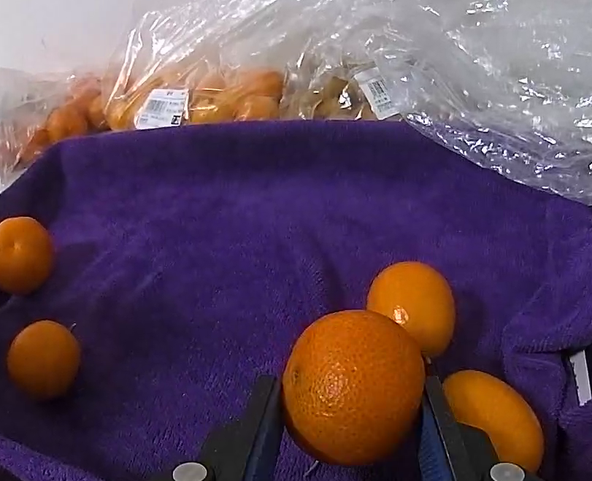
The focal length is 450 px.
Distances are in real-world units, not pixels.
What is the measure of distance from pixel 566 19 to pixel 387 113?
116 mm

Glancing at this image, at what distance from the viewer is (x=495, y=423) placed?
103 mm

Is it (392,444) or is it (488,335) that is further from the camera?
(488,335)

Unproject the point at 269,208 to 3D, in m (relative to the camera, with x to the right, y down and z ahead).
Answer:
(-0.014, -0.017, 0.240)

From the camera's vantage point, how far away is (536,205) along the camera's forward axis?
177 mm

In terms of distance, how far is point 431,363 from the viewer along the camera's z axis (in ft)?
0.494

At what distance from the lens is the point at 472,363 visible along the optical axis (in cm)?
14.7

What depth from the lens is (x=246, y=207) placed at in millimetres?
246

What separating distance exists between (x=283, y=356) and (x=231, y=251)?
71 mm

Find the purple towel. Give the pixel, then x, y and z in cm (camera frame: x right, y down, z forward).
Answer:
(223,245), at (-3.6, 0.2, 22.5)

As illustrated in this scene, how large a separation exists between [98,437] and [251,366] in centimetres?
6.9

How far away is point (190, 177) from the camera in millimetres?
270

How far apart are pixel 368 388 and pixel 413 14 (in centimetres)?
23.6

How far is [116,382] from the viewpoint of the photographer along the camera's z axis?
0.169 metres

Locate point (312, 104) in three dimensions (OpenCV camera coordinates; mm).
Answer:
(9, -88, 280)

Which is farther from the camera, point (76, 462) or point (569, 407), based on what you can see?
point (76, 462)

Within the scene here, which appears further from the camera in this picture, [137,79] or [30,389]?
[137,79]

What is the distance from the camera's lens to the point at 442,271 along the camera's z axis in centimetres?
18.6
